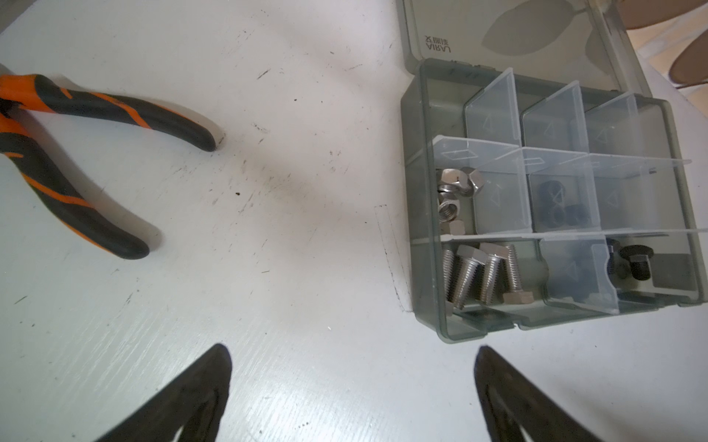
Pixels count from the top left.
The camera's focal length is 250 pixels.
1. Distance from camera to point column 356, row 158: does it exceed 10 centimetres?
Yes
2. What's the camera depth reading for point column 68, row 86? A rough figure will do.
17 centimetres
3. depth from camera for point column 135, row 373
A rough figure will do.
16 centimetres
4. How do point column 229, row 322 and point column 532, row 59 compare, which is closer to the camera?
Point column 229, row 322
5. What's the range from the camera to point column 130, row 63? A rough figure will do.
18 centimetres
